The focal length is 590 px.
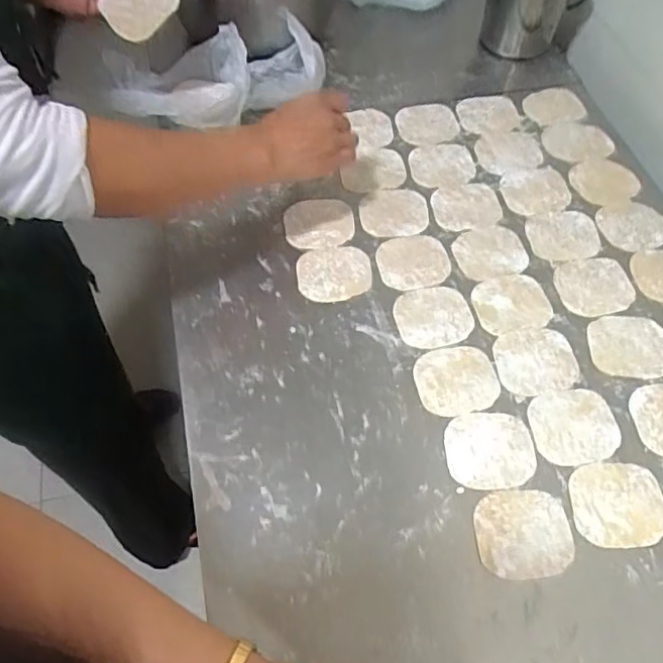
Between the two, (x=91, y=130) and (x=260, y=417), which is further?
(x=260, y=417)

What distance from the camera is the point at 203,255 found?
2.290ft

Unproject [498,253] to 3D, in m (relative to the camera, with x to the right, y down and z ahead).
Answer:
(0.191, -0.087, 0.693)

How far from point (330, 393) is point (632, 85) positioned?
722 millimetres

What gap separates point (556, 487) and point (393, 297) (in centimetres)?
25.8

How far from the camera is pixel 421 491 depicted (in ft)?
1.70

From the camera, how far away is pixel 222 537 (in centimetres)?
50.1

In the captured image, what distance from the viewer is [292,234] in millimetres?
707

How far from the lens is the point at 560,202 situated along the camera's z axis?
75.4 centimetres

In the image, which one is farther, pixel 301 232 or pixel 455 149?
pixel 455 149

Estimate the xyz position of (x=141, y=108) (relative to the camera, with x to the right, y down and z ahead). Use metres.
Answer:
(-0.223, -0.259, 0.714)

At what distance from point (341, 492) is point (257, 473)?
7.8cm

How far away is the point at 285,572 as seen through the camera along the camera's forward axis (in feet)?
1.57

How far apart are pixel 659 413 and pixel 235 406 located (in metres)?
0.41

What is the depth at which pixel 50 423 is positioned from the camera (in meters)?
0.82

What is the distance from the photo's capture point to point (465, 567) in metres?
0.48

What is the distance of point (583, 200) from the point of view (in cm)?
74.8

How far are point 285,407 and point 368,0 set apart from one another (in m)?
0.76

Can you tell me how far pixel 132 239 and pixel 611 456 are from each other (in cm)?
139.4

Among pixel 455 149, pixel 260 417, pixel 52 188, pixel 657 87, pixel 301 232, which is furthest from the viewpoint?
pixel 657 87

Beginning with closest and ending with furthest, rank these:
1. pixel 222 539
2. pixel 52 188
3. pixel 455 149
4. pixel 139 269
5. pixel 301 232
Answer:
1. pixel 52 188
2. pixel 222 539
3. pixel 301 232
4. pixel 455 149
5. pixel 139 269

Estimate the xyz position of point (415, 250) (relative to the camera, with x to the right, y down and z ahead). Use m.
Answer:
(0.096, -0.090, 0.692)
